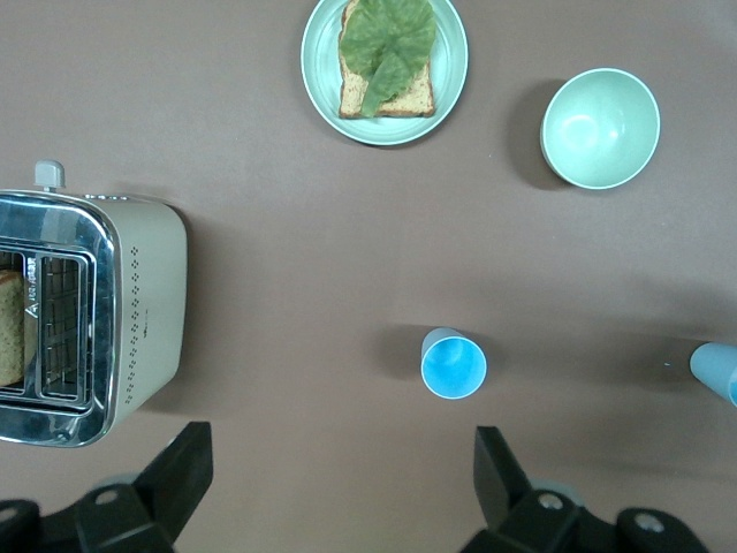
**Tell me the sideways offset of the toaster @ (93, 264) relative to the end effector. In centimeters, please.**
Looks like 24.9 centimeters to the left.

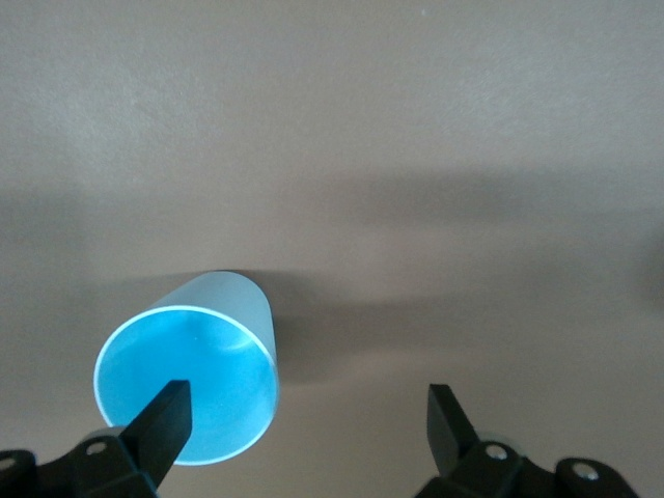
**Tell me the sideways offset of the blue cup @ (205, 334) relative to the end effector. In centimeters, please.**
Looks like 6.8 centimeters to the left.

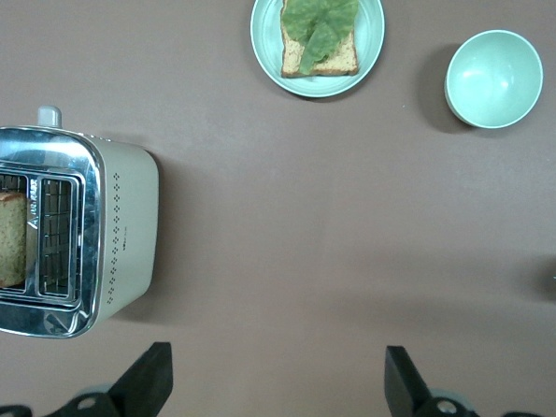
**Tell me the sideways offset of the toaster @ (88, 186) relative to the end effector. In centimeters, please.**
Looks like 23.5 centimeters to the left.

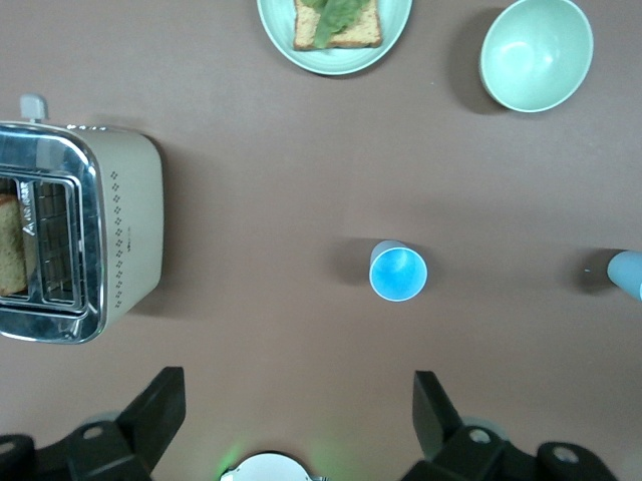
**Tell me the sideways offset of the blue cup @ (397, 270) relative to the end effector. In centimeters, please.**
Looks like 12.1 centimeters to the right.

